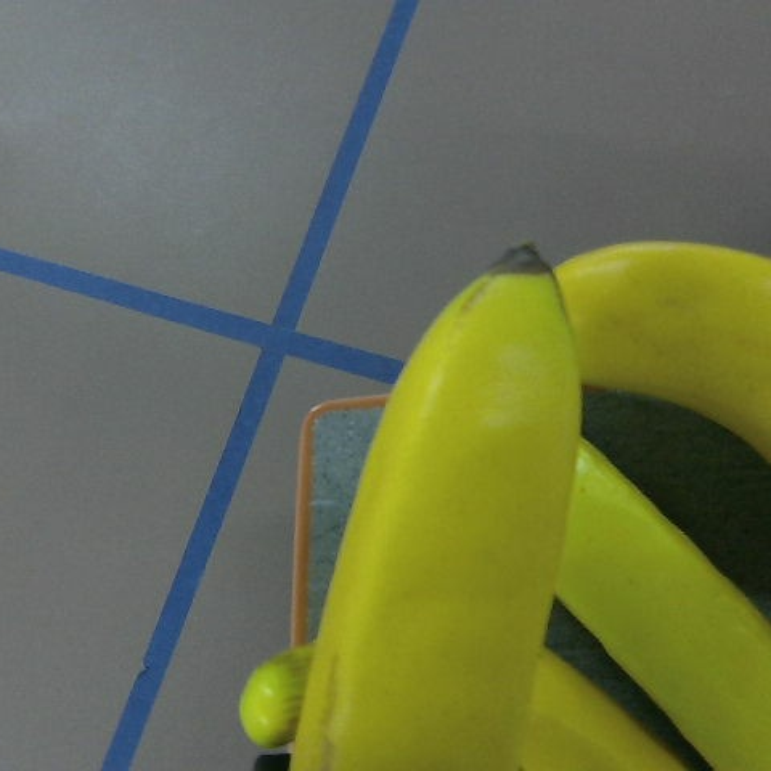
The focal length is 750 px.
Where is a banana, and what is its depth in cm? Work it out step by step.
Location: (439, 598)
Endpoints: (356, 498), (562, 540)
Apparent span = sqrt((562 - 356)^2 + (540 - 498)^2) = 210 px
Actual span: about 3.1 cm
Depth = focal length * actual span / apparent span = 750 * 3.1 / 210 = 11.1 cm
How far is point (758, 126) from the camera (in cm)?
27.6
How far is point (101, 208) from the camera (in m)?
0.333
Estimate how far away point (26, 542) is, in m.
0.298
